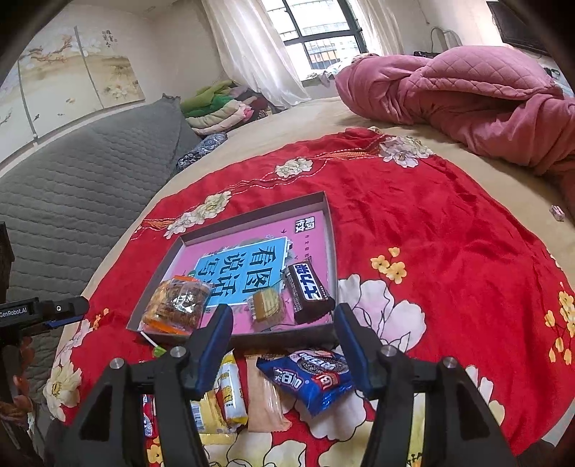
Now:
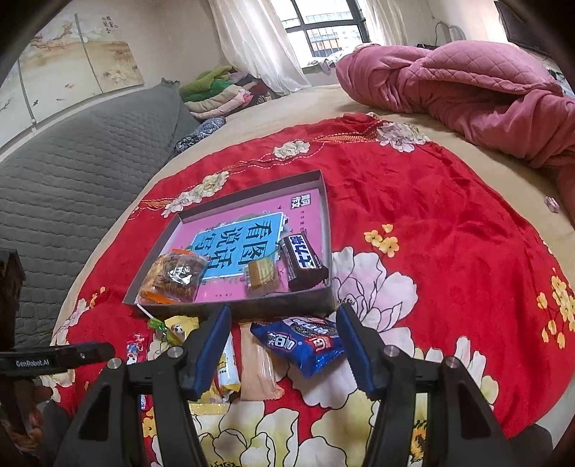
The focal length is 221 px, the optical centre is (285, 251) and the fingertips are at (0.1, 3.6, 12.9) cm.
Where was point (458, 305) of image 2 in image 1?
[466, 333]
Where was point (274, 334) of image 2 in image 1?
[281, 370]
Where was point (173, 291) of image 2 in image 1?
[177, 320]
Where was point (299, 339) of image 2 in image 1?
[306, 377]
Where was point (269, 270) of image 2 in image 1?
[274, 302]
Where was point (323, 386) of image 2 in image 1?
[331, 420]
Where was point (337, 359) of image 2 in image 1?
[345, 395]
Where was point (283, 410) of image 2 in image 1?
[290, 442]
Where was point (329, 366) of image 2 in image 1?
[336, 402]
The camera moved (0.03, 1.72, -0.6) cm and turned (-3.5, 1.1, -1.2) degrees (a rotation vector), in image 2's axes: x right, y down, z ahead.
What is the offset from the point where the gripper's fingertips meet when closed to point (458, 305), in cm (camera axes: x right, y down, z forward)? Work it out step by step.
Match in image 1: (466, 333)
Lens distortion: too large to triangulate
Estimated depth ≈ 14.1 cm
Right of the camera ≈ 14.7 cm
Down from the camera ≈ 4.7 cm
Offset = (right, down, depth) - fingertips = (14.7, 4.7, 14.1) - (0.1, 3.6, 12.9) = (14.6, 1.1, 1.2) cm
Between the fingers? no
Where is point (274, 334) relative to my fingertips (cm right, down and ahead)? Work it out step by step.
Match in image 1: (281, 370)
Lens distortion: too large to triangulate
Estimated depth ≈ 16.0 cm
Right of the camera ≈ -0.8 cm
Down from the camera ≈ 6.3 cm
Offset = (right, down, depth) - fingertips = (-0.8, 6.3, 16.0) - (0.1, 3.6, 12.9) = (-0.9, 2.7, 3.1) cm
Between the fingers? no
